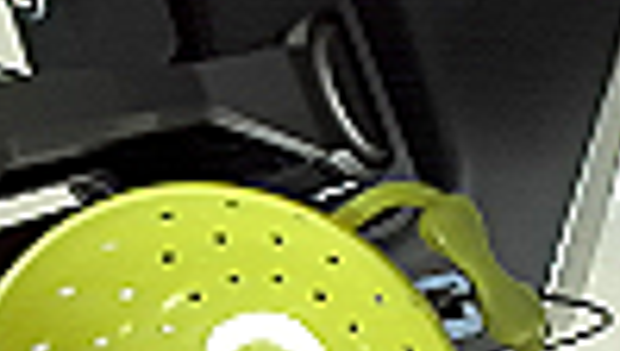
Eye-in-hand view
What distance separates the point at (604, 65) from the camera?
358 millimetres
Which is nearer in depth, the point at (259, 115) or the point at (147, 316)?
the point at (147, 316)
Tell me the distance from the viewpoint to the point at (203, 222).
150 millimetres
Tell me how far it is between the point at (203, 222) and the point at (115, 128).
138 millimetres
